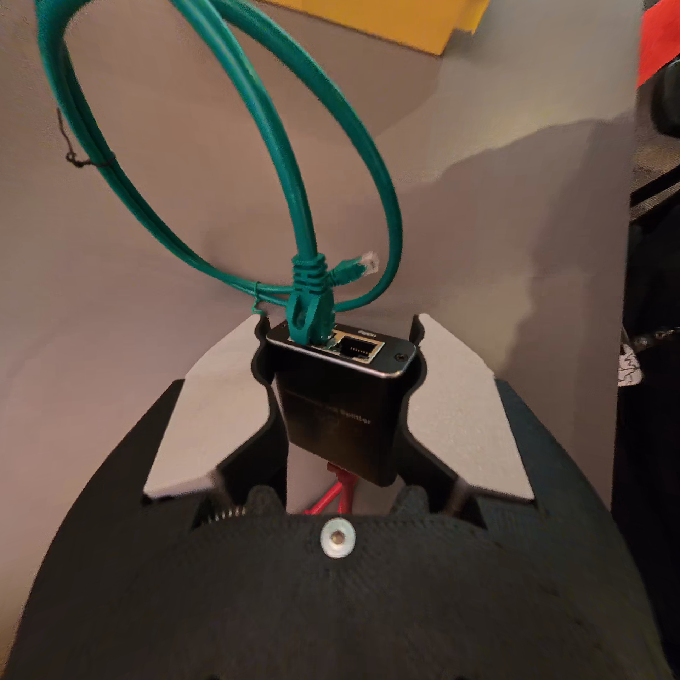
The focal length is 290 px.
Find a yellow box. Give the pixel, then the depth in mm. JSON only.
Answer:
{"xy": [387, 23], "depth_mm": 252}

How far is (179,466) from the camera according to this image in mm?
64

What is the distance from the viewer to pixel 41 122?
0.222 metres

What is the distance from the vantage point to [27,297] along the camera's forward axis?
204 millimetres

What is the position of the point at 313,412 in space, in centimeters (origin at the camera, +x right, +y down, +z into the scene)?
(-1.0, 2.7, 10.8)

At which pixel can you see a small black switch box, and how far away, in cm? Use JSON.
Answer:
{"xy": [336, 402], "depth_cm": 10.0}

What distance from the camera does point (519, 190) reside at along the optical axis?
0.844 ft

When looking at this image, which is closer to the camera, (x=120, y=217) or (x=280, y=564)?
(x=280, y=564)

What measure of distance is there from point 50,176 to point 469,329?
1.138ft

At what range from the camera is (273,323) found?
0.719ft

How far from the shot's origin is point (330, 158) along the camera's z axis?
24.3 cm

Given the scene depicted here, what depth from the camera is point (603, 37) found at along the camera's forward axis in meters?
0.292

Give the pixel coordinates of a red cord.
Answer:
(341, 492)

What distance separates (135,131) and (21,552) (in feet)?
1.013

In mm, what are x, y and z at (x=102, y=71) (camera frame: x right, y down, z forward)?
(-195, -220, 234)

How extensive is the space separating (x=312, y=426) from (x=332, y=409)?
0.016 m

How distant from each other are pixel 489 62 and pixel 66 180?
0.385 metres

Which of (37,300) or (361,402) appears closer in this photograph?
(361,402)

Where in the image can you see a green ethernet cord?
[311,206]

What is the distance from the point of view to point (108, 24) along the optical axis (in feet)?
0.786

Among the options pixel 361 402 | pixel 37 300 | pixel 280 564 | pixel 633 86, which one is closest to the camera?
pixel 280 564
